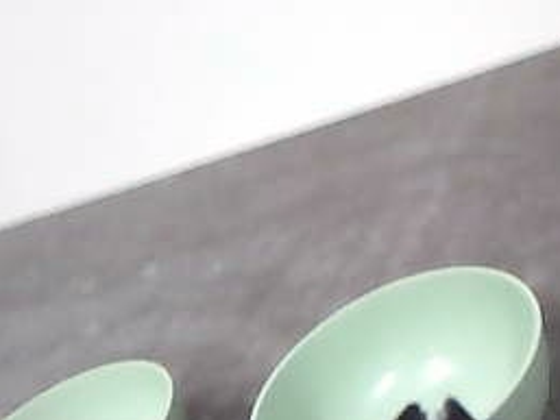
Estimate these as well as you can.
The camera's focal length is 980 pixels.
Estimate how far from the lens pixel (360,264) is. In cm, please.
62.7 cm

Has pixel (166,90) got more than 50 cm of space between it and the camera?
Yep

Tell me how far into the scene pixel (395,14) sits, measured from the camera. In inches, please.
31.6 in

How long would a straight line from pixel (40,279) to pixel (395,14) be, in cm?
38.6 cm

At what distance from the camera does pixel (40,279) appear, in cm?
90.1 cm

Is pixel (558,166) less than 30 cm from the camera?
Nope

